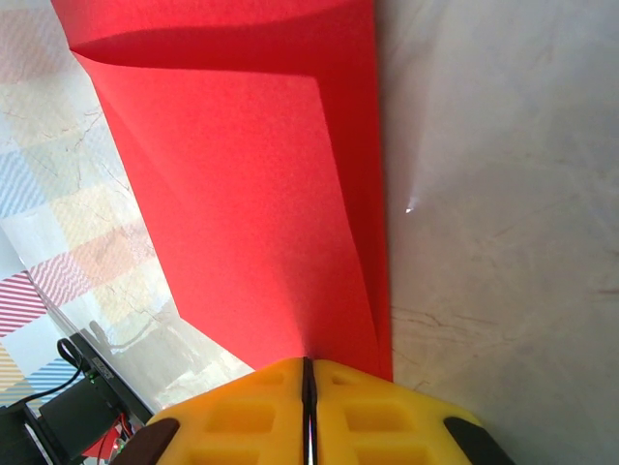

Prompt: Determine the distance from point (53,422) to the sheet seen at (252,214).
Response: About 40.9 centimetres

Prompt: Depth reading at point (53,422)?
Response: About 36.1 centimetres

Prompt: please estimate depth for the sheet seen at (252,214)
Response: About 7.8 centimetres

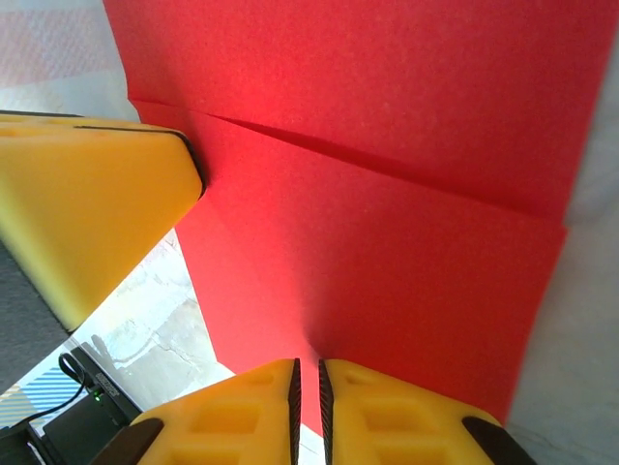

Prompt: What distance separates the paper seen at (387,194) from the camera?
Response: About 5.7 centimetres

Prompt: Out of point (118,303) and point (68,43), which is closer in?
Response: Point (68,43)

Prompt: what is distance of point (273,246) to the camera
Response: About 8.3 centimetres

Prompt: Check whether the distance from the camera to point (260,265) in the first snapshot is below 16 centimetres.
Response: Yes

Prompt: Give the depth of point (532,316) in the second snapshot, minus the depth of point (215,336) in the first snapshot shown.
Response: -7.9 centimetres

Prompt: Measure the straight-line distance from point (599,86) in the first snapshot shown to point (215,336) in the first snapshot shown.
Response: About 12.3 centimetres

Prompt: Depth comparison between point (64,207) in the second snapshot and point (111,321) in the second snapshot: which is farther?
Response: Point (111,321) in the second snapshot

